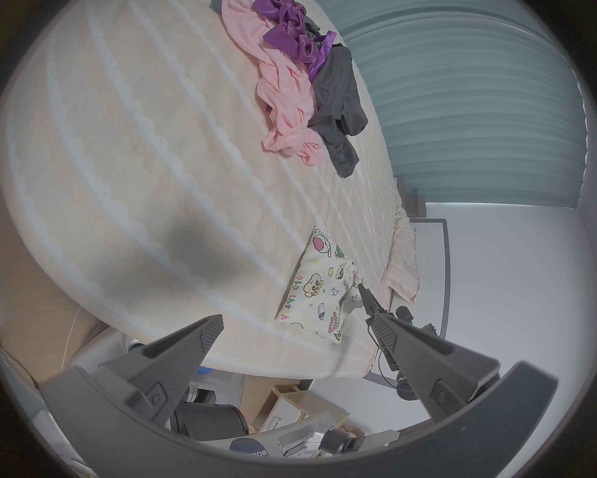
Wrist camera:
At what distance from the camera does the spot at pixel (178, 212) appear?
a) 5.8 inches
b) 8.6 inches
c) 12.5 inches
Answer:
a)
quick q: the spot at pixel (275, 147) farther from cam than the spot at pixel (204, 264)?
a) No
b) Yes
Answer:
b)
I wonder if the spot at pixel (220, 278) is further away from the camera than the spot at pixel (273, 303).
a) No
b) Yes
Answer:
a)
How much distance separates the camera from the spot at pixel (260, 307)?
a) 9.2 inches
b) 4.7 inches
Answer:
a)
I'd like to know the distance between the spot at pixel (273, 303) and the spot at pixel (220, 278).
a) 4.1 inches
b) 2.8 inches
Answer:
a)
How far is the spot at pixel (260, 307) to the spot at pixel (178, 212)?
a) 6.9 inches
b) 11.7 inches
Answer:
a)
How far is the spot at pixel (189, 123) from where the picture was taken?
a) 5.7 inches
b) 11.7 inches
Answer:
a)
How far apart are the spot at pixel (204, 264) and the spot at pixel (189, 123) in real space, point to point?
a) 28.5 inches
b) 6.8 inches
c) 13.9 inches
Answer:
b)
